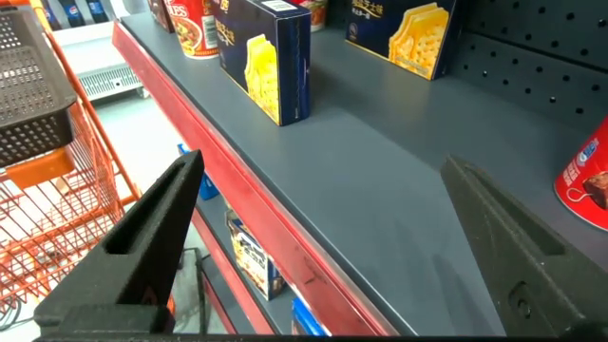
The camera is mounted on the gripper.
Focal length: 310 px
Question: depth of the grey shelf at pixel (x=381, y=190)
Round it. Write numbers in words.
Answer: Twenty-six centimetres.

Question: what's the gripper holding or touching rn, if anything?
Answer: nothing, it's empty

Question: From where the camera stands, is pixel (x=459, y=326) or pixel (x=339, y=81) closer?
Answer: Pixel (x=459, y=326).

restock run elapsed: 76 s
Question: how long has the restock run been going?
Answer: The restock run has been going for 76 s.

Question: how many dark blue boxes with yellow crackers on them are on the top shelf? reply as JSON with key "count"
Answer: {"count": 2}

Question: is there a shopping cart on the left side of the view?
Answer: Yes, there's a shopping cart on the left.

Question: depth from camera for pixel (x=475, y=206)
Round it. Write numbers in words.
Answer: Ten centimetres.

